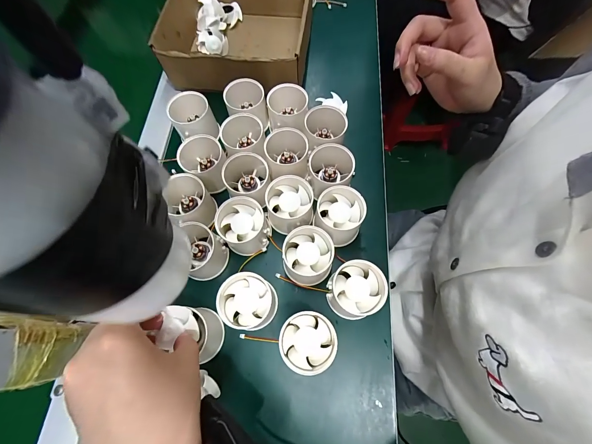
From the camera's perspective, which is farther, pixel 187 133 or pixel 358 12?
pixel 358 12

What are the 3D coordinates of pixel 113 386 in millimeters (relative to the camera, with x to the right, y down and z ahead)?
(-96, 87, 144)

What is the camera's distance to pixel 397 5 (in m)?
0.744

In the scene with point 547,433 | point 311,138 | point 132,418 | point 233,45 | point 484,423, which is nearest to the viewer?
point 132,418

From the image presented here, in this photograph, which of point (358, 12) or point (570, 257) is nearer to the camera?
point (570, 257)

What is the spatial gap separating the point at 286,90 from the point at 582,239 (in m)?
0.317

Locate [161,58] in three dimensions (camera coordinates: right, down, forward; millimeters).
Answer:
(-178, -216, 361)

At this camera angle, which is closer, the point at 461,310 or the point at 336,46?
the point at 461,310

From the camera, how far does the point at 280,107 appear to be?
36.8cm

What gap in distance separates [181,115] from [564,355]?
0.439m

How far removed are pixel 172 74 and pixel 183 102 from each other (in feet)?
0.206

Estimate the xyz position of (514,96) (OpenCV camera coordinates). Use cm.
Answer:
(22.4, -12.8, 28.0)

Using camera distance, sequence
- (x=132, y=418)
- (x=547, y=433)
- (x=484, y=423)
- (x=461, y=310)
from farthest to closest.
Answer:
(x=461, y=310)
(x=484, y=423)
(x=547, y=433)
(x=132, y=418)

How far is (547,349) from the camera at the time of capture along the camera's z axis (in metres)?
0.166

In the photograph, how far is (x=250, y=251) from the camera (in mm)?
320

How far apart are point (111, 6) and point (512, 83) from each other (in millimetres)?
1234

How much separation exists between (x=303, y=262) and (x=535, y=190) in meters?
0.199

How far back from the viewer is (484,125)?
0.281 meters

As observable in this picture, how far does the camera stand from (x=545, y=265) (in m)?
0.188

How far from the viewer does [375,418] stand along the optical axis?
10.47 inches

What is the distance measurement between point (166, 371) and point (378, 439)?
8.49 inches

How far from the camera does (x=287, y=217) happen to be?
0.299 m

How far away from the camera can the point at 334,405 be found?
274 mm
